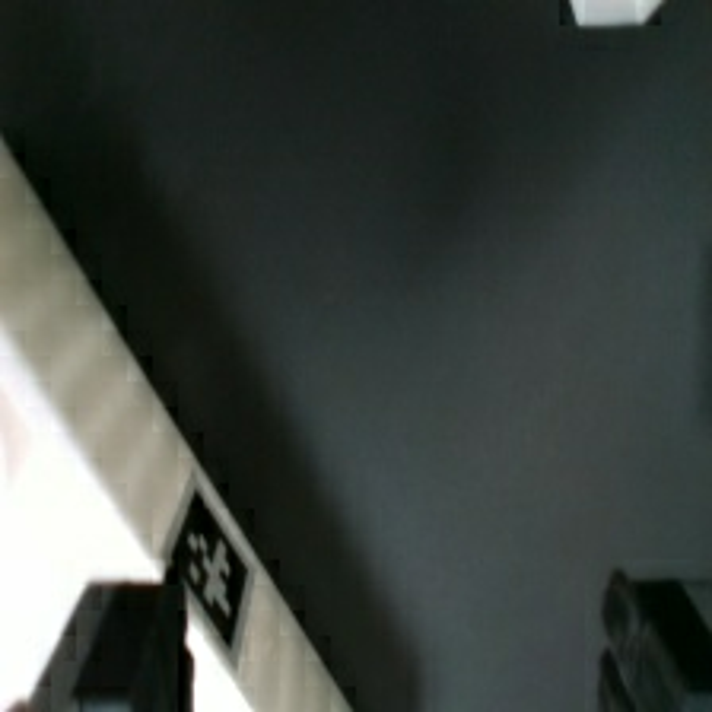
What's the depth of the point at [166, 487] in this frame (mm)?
About 128 mm.

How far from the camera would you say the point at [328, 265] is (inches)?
About 5.3 in.

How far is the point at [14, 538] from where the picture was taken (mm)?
About 142 mm.

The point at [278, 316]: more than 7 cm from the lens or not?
Yep.

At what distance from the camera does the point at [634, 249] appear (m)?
About 0.133 m.

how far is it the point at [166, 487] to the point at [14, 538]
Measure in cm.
About 5.2 cm.

